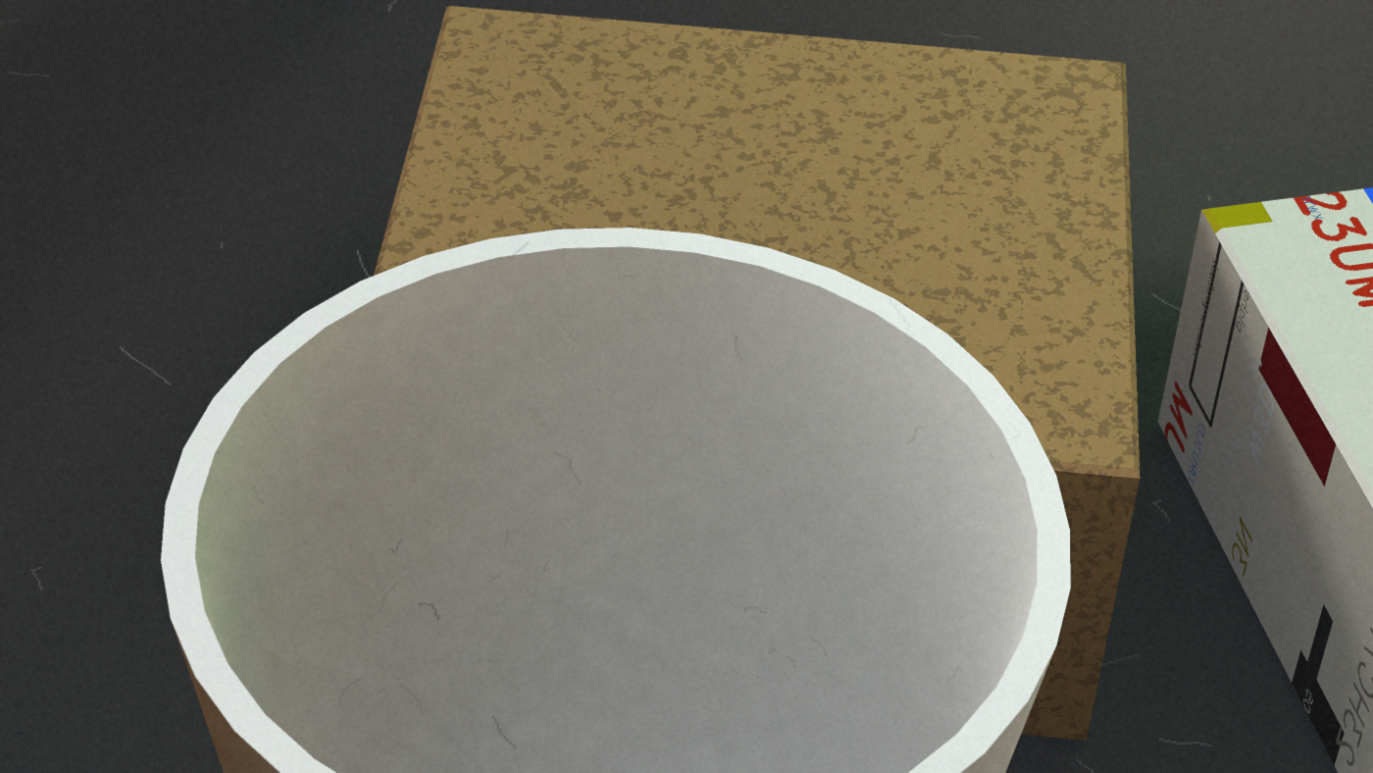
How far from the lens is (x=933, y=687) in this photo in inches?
11.26

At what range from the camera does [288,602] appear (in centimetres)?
28.1

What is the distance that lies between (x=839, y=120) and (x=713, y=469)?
0.089 m

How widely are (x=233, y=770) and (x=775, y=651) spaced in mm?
79

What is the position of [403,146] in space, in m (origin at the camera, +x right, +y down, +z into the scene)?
(-0.045, -0.038, 0.445)

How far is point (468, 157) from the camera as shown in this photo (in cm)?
36.5

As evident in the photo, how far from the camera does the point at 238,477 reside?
10.49 inches

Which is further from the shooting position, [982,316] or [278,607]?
[982,316]

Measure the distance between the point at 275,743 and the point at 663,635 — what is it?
0.276 ft

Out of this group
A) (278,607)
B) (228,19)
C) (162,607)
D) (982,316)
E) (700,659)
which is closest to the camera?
(278,607)

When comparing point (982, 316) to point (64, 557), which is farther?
point (64, 557)

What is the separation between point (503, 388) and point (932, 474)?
46mm

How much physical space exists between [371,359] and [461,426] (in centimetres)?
1.6

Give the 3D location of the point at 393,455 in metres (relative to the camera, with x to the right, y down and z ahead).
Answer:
(-0.030, 0.007, 0.289)

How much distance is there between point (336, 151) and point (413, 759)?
6.13 inches

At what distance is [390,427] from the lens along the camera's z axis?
0.940 ft

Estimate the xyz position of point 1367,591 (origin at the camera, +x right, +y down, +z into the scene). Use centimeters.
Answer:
(8.3, 2.5, 34.1)

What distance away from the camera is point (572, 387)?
29.4 centimetres

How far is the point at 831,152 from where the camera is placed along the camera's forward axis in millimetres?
369

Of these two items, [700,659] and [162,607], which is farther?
[162,607]

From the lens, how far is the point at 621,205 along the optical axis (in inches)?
14.14

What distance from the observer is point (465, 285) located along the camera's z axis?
28.3 centimetres

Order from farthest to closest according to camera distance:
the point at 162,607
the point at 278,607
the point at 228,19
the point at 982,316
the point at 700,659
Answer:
the point at 228,19
the point at 162,607
the point at 982,316
the point at 700,659
the point at 278,607
